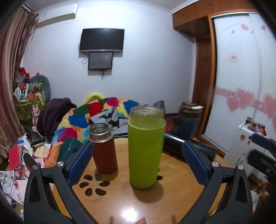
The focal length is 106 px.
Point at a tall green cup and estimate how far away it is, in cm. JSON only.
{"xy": [146, 148], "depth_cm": 15.4}
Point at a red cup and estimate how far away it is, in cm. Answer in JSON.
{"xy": [103, 149], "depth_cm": 20.6}
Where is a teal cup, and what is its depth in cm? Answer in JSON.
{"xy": [69, 151], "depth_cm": 21.9}
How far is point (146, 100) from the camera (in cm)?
210.4
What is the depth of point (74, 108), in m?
0.773
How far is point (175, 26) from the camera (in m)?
1.627
